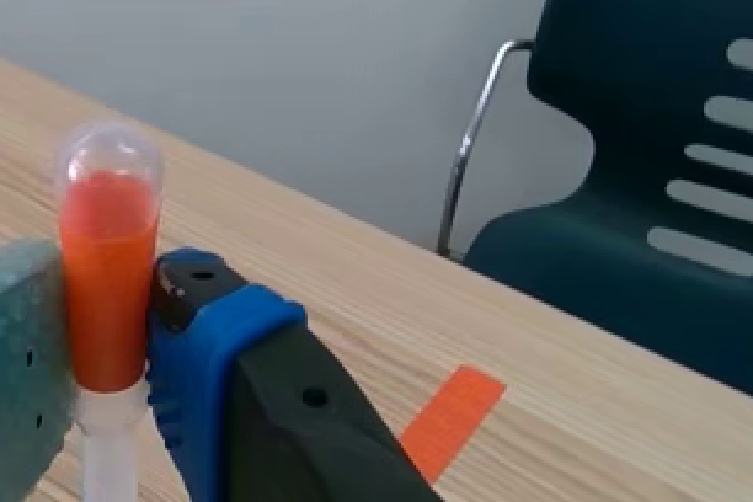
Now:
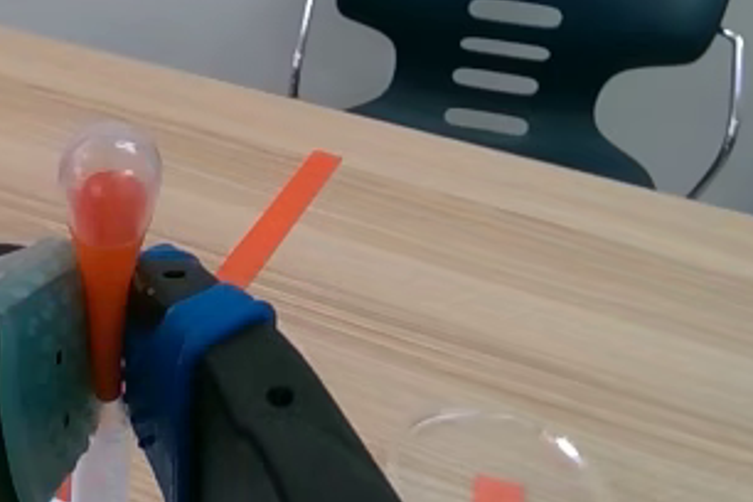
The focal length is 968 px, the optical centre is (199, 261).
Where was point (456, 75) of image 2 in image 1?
[671, 187]
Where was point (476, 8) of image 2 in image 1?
[714, 108]
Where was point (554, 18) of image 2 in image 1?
out of view
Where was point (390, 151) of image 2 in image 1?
[590, 383]
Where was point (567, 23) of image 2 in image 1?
out of view
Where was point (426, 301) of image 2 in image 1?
out of view
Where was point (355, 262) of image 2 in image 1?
out of view
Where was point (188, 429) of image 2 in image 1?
on the gripper
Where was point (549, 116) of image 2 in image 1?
out of view
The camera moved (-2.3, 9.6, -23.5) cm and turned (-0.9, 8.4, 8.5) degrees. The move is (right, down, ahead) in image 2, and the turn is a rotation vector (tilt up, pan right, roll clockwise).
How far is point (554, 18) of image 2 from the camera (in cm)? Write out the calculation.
Same point in image 1: out of view, so can't triangulate
Estimated depth ~ 117.4 cm
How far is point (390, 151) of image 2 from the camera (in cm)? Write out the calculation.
Same point in image 1: (590, 383)
Lens distortion: small
Without the rotation = (590, 383) rotated by (0.9, -8.4, -8.5) degrees = (445, 316)
Shift in y = 316 - 151 = 165 px
Pixels from centre = 316 - 261 = 55 px
Depth = (focal length * move down - pixels from centre * move ahead) / shift = (968 * 9.6 - 55 * (-23.5)) / 165 = (9292.8 - (-1292.5)) / 165 = 10585.3 / 165 = 64.2 cm
